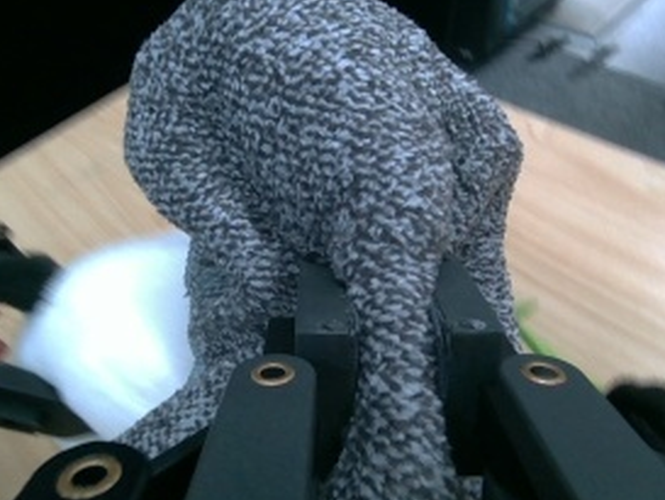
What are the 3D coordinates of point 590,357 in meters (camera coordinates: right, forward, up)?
(0.135, 0.275, -0.056)

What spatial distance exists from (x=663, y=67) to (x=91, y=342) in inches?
67.36

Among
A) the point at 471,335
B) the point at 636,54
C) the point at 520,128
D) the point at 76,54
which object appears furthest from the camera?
the point at 636,54

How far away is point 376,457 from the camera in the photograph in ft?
0.240

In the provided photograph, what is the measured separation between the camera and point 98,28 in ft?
2.462

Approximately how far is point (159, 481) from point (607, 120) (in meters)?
1.521

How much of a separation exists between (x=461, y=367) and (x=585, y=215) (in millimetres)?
299

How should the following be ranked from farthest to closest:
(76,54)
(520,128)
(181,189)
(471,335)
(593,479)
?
(76,54) > (520,128) > (181,189) > (471,335) > (593,479)

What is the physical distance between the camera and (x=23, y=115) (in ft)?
2.406

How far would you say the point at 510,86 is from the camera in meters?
1.474

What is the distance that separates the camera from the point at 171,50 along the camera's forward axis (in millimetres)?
96

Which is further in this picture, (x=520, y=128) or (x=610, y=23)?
(x=610, y=23)

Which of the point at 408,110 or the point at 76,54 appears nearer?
the point at 408,110

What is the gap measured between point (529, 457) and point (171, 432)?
0.199ft

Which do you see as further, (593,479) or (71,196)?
(71,196)

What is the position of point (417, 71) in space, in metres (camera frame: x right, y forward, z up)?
(0.016, 0.098, 0.033)

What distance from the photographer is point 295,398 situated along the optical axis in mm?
65

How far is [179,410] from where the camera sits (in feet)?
0.312

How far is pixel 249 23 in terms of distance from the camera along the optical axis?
9.2 cm

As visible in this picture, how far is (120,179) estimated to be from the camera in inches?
16.13

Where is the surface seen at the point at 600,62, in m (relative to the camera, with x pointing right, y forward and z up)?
(0.764, 1.509, 0.535)

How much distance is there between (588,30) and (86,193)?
5.480 ft

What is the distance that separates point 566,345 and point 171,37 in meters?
0.256
